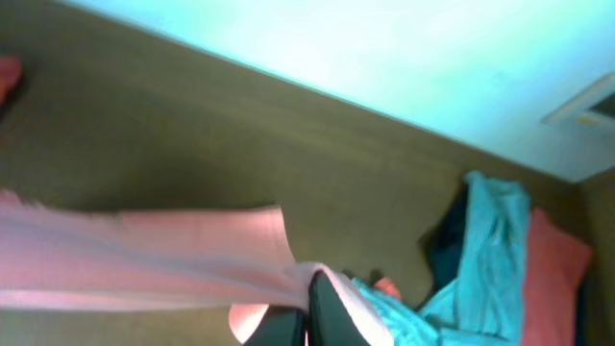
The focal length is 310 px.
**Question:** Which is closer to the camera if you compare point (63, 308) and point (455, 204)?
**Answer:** point (63, 308)

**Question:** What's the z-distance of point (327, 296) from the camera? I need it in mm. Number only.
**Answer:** 74

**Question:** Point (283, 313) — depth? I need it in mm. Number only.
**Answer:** 65

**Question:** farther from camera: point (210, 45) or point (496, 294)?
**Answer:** point (210, 45)

